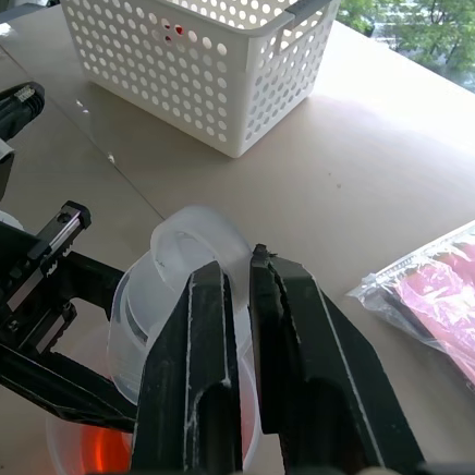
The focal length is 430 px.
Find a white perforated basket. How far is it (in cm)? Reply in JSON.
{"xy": [219, 63], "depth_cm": 34.5}
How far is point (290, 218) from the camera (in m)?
0.375
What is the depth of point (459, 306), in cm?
31.2
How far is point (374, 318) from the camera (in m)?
0.320
